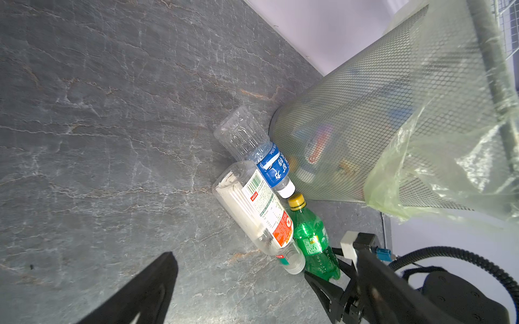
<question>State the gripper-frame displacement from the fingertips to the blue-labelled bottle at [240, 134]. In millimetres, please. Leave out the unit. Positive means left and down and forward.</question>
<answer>30, -2, 183</answer>
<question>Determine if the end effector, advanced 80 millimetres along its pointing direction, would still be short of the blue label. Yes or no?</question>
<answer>yes</answer>
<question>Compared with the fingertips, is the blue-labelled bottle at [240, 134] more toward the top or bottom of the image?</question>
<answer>top</answer>
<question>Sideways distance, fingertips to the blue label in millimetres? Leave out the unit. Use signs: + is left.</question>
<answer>-17</answer>
